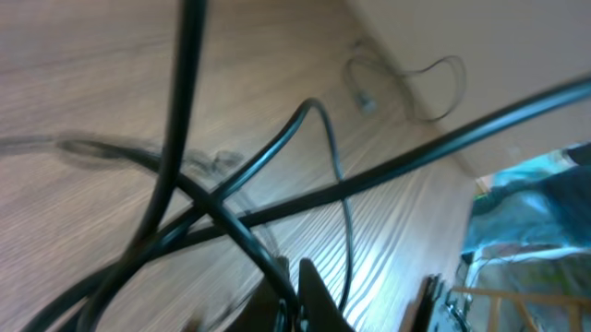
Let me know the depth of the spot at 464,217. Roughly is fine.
About 65 cm.

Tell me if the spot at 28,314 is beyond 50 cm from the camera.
no

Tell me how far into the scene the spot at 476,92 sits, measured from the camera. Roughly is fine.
Its depth is about 67 cm.

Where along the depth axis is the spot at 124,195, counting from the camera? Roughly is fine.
It's about 27 cm away.

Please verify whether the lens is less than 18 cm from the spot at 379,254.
no

